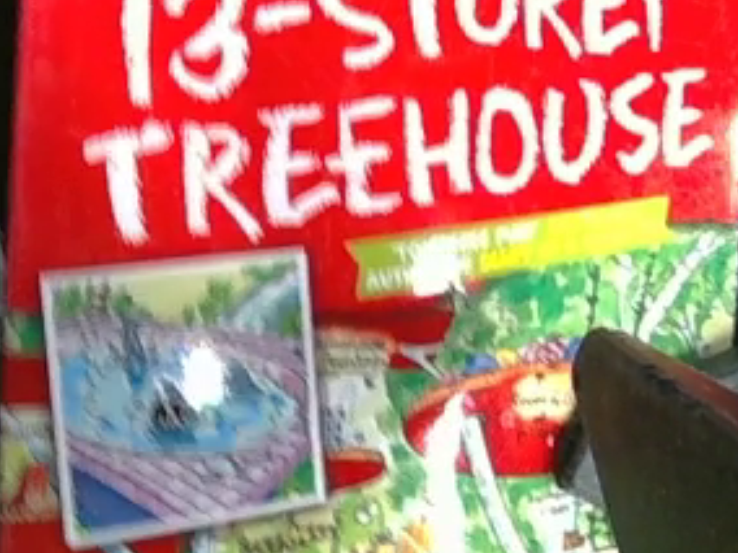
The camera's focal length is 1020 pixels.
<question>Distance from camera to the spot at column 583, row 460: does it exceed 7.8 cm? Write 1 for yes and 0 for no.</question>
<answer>1</answer>
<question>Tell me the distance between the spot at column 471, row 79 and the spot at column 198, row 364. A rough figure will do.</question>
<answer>about 6 cm</answer>
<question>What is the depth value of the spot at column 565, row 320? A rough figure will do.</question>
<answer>about 17 cm</answer>
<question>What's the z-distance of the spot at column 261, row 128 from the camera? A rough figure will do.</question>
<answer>about 14 cm</answer>
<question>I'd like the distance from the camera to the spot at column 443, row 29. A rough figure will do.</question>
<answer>about 15 cm</answer>
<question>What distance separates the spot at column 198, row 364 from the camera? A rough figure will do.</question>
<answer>about 14 cm</answer>
